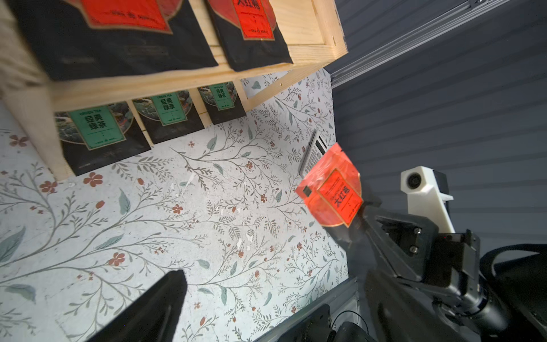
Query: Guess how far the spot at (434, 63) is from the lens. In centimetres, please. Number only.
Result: 57.5
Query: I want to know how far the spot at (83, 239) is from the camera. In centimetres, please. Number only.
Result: 22.0
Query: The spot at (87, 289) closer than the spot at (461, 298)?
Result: No.
